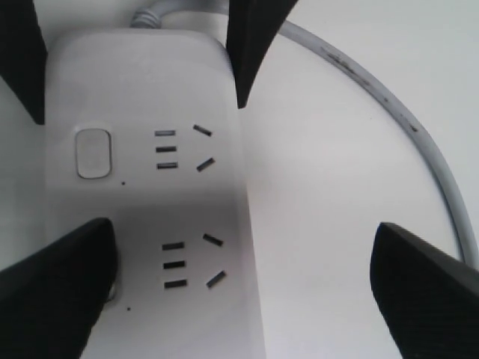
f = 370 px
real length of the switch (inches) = 0.6
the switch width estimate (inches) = 0.4
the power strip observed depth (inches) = 4.9
